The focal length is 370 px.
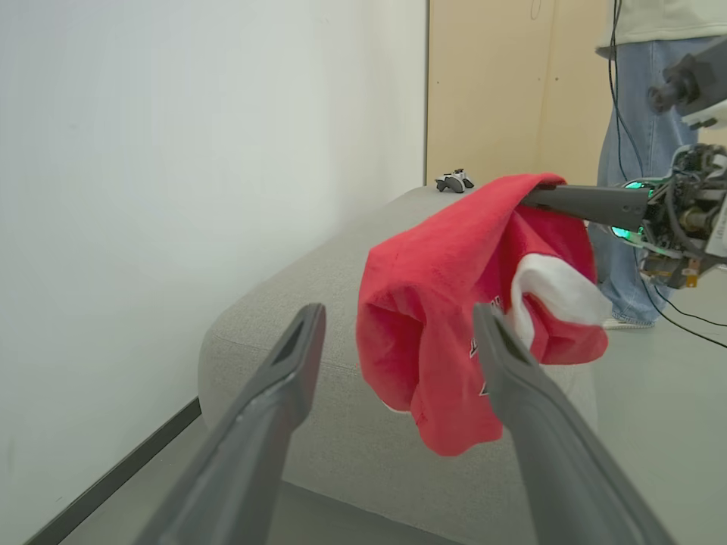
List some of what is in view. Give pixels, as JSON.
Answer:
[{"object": "person", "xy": [641, 114]}]

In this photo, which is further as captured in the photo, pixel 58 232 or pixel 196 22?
pixel 196 22

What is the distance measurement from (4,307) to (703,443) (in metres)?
1.215

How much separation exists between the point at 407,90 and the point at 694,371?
5.081 feet

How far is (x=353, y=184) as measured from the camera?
1.337m

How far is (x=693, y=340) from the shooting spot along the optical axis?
3.037ft

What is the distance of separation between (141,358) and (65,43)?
0.521 m

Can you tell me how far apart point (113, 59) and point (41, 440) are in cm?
61.5

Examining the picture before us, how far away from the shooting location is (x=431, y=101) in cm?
199.3

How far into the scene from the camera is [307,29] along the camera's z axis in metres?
1.038

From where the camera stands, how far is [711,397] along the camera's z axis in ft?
2.368

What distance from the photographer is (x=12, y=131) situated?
52.7cm

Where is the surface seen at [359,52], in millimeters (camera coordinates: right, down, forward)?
(-12, -762, 1291)

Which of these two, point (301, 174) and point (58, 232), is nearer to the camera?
point (58, 232)

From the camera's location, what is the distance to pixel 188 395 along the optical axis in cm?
81.1

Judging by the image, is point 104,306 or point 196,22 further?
point 196,22

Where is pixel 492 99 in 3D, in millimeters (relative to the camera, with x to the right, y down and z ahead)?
(669, -900, 1854)

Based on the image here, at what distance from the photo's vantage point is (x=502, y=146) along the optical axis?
190.3cm
